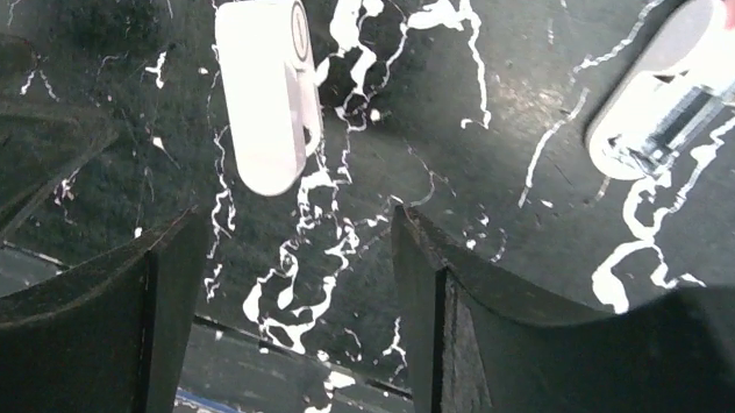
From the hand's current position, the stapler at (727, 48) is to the right.
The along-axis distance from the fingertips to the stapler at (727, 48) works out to 3 centimetres.
